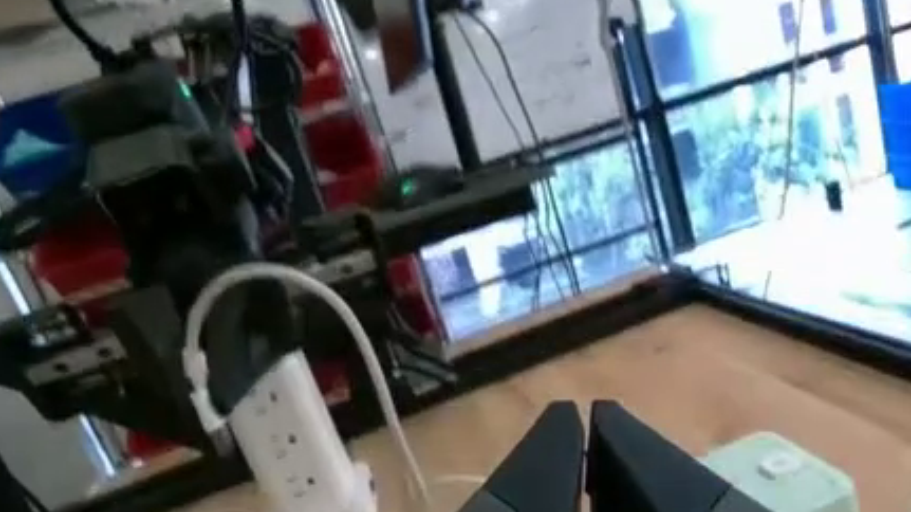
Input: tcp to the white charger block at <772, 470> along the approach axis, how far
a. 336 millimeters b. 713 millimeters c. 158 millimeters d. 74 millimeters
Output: c. 158 millimeters
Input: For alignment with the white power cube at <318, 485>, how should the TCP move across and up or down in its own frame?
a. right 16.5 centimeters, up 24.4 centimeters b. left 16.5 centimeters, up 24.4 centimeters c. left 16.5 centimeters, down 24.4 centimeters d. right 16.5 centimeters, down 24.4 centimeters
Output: c. left 16.5 centimeters, down 24.4 centimeters
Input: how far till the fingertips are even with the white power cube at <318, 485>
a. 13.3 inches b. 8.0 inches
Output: a. 13.3 inches
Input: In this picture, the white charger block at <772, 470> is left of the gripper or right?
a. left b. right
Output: b. right
